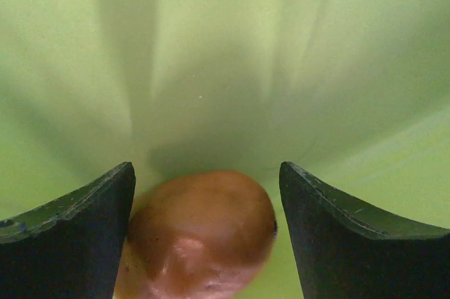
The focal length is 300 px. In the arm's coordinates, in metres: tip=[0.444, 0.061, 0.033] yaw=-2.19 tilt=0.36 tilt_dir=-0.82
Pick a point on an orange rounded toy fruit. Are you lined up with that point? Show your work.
Orange rounded toy fruit: pixel (200, 239)
Going straight down, the gripper lands at: (206, 166)
Gap right in the picture ≈ -0.005 m
Gap up in the picture ≈ -0.008 m
Picture right, in the arm's axes = (cos(yaw), sin(yaw)) = (cos(-2.19), sin(-2.19)) = (-0.580, -0.814)
Picture up, in the arm's axes = (-sin(yaw), cos(yaw)) = (0.814, -0.580)
Move = gap right * picture right + gap up * picture up = -0.005 * (-0.580, -0.814) + (-0.008) * (0.814, -0.580) = (-0.004, 0.009) m
Goal = tip + move = (0.444, 0.061) + (-0.004, 0.009) = (0.440, 0.070) m
Length of the move = sqrt((-0.004)^2 + 0.009^2) = 0.010 m
Lined up (within 0.02 m)? 0.010 < 0.02, so yes
